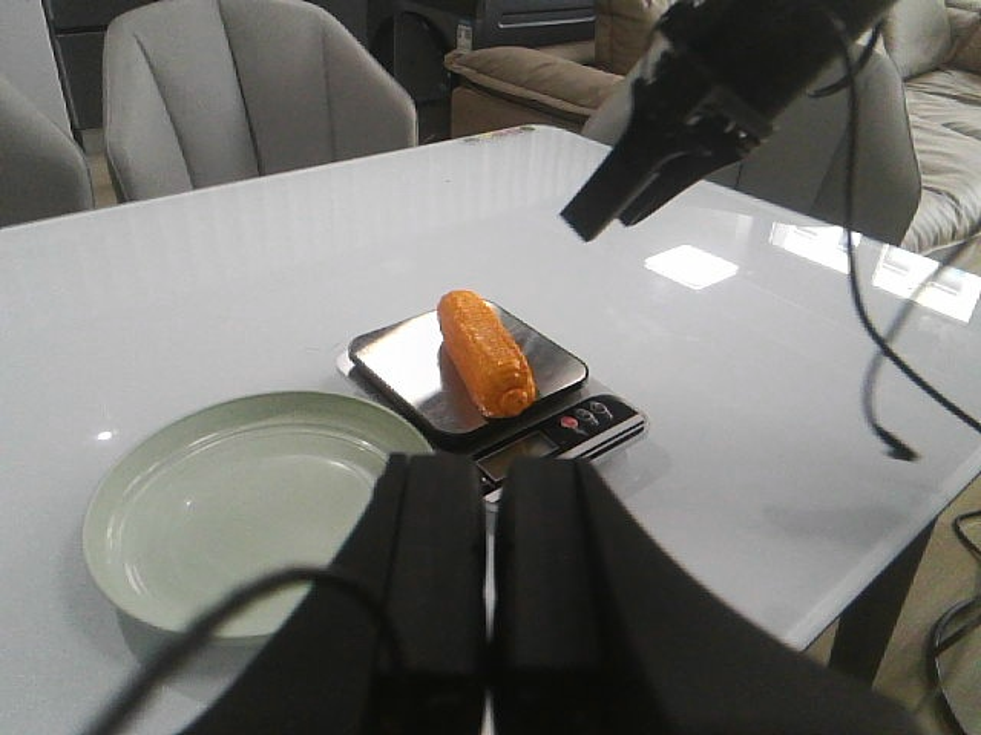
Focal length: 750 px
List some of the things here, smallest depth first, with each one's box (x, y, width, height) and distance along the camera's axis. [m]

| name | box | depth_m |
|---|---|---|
| light green plate | [83, 392, 348, 247] | 0.463 |
| orange carrot | [437, 291, 99, 127] | 0.473 |
| black digital kitchen scale | [348, 302, 299, 191] | 0.544 |
| gray upholstered chair | [0, 77, 94, 150] | 0.981 |
| gray upholstered chair | [104, 0, 313, 201] | 1.165 |
| brown cushion | [446, 46, 175, 70] | 1.777 |

